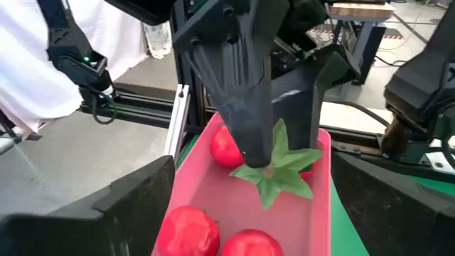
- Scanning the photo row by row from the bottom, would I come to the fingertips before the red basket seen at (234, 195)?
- no
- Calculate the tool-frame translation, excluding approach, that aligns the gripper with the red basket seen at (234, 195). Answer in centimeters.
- right: 0.2 centimeters and down: 16.5 centimeters
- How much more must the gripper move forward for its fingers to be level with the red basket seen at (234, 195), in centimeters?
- 19.7 centimeters
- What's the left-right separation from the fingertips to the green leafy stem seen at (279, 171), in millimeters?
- right: 16 millimeters
